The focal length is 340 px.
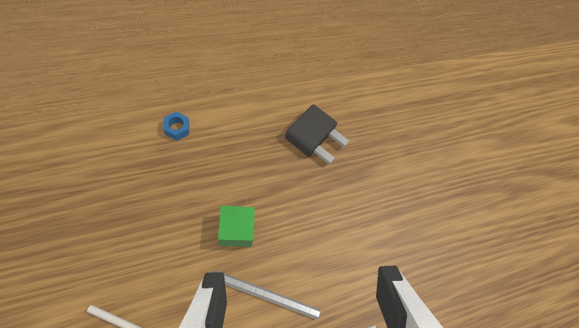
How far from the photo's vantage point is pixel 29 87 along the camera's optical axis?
4.035 ft

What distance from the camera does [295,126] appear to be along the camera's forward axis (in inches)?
11.36

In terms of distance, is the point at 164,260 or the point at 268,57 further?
the point at 268,57

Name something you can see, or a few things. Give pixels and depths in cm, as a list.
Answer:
- cube (236, 226): 24.1 cm
- nut (173, 120): 28.7 cm
- charger (314, 133): 28.9 cm

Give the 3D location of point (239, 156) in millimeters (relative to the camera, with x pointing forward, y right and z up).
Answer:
(289, -42, 7)

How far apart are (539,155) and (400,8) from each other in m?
1.589

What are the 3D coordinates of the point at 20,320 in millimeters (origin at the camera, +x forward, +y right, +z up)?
(219, -171, -100)

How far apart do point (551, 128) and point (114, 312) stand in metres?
0.428

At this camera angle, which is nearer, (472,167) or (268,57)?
(472,167)

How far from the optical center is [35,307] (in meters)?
0.224

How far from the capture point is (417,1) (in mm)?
1742

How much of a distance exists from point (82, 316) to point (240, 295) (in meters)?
0.103

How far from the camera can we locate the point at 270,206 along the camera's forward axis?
27.5 centimetres

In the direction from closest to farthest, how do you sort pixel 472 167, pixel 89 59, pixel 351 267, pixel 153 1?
pixel 351 267, pixel 472 167, pixel 89 59, pixel 153 1

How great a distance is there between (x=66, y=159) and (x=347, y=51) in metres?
1.429

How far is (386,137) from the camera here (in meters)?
0.320

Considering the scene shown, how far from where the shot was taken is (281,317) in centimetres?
24.4

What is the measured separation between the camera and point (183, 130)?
0.279 metres
